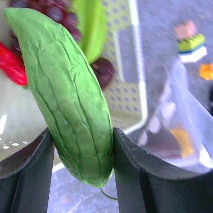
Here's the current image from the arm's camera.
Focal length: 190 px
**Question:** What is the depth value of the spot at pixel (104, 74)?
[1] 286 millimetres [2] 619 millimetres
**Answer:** [1] 286 millimetres

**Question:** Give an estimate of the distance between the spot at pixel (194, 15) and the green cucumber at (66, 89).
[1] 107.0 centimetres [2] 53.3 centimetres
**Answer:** [2] 53.3 centimetres

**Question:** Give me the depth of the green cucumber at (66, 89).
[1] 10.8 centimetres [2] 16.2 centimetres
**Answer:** [1] 10.8 centimetres

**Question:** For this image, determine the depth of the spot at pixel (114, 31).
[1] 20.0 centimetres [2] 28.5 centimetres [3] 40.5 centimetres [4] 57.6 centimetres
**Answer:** [2] 28.5 centimetres

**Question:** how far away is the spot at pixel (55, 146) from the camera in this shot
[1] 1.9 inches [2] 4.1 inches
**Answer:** [2] 4.1 inches

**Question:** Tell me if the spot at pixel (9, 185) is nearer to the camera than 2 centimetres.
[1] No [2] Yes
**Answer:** [1] No

